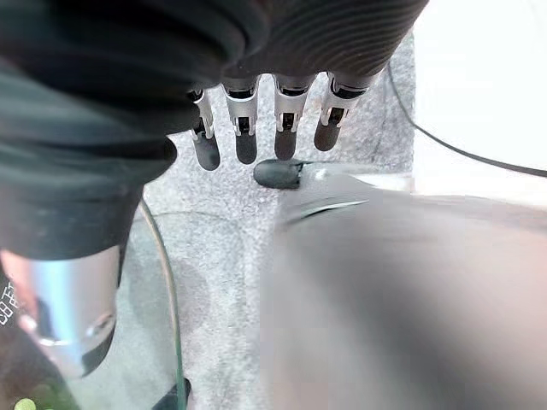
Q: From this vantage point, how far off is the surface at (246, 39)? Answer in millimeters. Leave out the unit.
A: 61
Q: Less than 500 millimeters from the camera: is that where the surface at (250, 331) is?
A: no
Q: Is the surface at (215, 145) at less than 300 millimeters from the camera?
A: yes
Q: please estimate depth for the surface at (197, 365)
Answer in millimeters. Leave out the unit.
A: 752
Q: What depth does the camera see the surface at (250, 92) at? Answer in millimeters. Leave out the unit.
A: 129
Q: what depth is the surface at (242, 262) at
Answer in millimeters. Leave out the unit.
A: 699
